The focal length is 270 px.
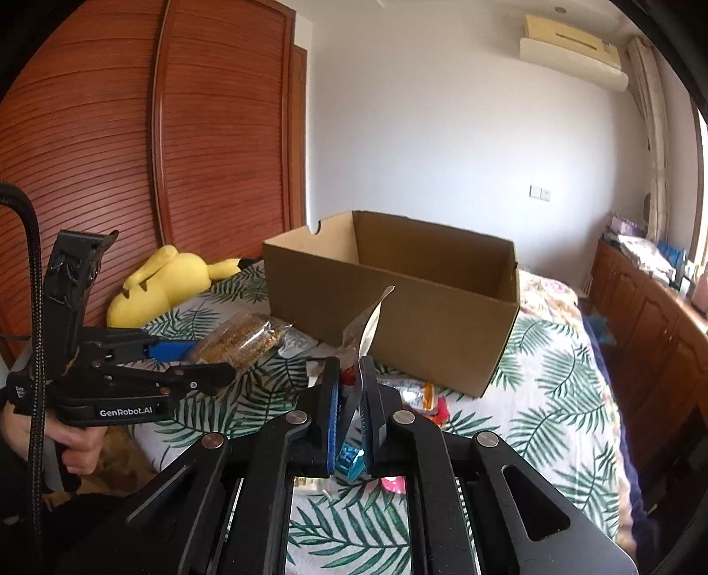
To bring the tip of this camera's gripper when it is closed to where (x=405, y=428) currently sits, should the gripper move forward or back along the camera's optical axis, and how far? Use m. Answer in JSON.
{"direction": "back", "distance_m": 0.056}

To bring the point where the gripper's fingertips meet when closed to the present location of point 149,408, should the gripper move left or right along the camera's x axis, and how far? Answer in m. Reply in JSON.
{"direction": "left", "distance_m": 0.109}

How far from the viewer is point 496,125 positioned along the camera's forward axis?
4.763ft

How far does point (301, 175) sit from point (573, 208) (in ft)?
7.386

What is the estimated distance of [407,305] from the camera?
0.846 ft

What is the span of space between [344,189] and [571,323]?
1967 millimetres

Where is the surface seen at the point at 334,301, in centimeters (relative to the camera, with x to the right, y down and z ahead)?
(-1.4, 1.0, 30.7)

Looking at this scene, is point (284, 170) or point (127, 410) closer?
point (127, 410)

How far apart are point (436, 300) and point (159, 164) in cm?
92.4

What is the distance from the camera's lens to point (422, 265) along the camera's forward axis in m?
0.476

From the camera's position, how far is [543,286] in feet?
3.492

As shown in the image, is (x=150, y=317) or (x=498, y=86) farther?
(x=498, y=86)

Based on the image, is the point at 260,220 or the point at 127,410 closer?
the point at 127,410

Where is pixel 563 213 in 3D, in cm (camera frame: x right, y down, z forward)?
(160.0, -58.9, 147.3)

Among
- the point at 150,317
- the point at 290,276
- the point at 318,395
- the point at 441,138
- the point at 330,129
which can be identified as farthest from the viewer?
the point at 330,129

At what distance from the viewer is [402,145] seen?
6.051ft

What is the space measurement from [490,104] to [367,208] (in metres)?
1.336

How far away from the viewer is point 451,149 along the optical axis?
169.3cm

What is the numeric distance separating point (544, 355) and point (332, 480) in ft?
1.086

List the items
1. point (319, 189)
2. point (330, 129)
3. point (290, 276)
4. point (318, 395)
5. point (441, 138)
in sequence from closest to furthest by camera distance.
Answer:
point (318, 395) < point (290, 276) < point (441, 138) < point (330, 129) < point (319, 189)

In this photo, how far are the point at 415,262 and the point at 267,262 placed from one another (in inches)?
10.49

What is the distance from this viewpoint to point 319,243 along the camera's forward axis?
1.424 feet

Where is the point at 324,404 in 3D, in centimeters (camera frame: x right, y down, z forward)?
(-0.8, 3.8, 8.7)

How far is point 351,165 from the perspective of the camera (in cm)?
209.7

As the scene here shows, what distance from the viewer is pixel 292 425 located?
0.243ft

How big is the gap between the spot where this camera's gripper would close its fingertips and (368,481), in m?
0.135

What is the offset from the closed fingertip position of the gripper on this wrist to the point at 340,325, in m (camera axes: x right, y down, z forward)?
(-0.009, 0.001, 0.191)
